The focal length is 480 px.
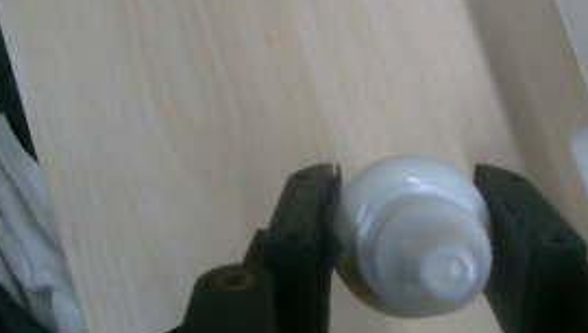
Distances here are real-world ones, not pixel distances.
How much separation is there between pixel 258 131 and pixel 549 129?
114mm

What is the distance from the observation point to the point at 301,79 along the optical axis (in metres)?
0.18

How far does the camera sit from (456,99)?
0.18 meters

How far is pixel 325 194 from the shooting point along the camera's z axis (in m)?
0.10

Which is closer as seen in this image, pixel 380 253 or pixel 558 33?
pixel 380 253

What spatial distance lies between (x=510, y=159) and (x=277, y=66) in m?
0.10

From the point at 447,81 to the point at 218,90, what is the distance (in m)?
0.09

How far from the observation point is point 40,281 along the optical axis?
0.854 feet

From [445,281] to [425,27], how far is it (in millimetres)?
134

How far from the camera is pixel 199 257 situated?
185 mm

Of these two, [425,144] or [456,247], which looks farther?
[425,144]

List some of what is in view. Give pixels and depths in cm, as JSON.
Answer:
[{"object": "small white bottle", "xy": [410, 244], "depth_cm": 7.5}]

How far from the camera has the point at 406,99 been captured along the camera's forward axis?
180 millimetres

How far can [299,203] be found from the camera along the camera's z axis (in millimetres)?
90

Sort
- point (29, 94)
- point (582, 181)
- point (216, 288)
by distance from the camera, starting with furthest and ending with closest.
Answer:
1. point (29, 94)
2. point (582, 181)
3. point (216, 288)

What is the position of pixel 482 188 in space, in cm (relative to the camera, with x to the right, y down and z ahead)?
(4.0, 0.5, 9.6)

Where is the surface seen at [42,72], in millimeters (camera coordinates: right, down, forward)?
(-95, -36, 195)

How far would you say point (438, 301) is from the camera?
0.07 m
